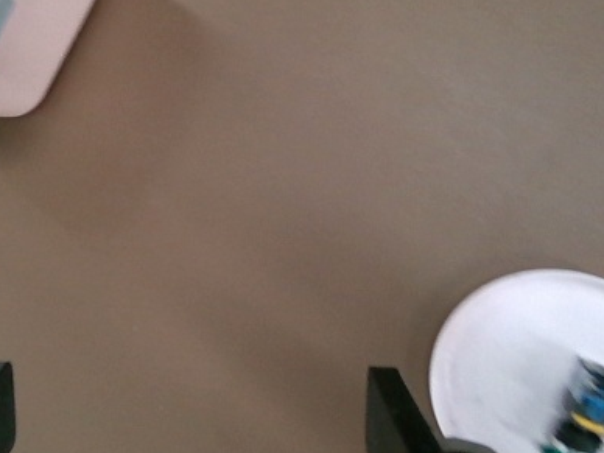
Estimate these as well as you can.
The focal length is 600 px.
how much do we shift the wrist sideways to center the fingers on the white plate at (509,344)
=> Should be 228mm right.
gripper pushed 390mm where it points... still short of the white plate?
=> No
